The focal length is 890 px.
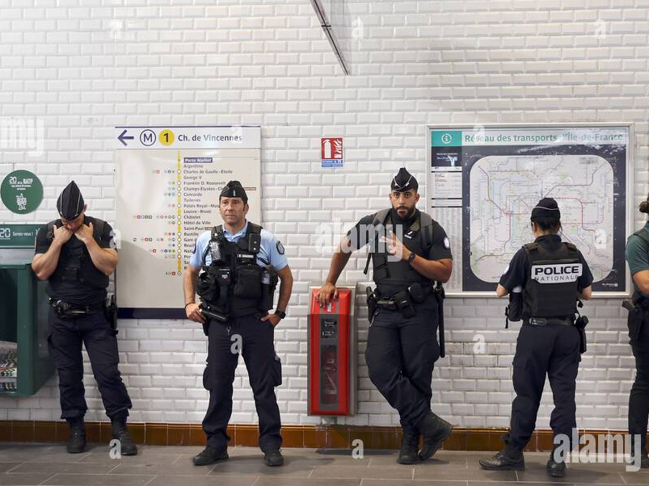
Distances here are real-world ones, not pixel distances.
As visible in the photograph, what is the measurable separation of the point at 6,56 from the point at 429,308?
3777 mm

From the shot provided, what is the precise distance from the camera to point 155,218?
271 inches

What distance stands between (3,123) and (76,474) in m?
2.78

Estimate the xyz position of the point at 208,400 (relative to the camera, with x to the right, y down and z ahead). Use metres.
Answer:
(-0.89, 1.21, 6.86)

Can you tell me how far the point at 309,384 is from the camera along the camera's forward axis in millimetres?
6505

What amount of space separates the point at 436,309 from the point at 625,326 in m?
1.43

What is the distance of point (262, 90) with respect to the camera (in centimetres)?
676

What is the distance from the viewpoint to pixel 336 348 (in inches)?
253

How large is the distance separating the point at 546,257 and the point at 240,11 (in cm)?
294

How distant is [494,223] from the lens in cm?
658

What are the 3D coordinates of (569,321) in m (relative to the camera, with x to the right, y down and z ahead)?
(1.61, 0.52, 5.80)

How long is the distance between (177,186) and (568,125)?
9.67 ft

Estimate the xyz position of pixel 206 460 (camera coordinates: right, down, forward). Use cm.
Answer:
(-82, 151, 616)

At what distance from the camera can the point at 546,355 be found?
577cm

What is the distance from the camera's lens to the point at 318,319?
644 centimetres

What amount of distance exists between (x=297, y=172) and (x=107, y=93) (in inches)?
61.9

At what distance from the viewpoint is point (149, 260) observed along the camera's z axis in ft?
22.6

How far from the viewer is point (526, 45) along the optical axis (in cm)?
654

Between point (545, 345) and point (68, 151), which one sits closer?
point (545, 345)

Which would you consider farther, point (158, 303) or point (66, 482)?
point (158, 303)
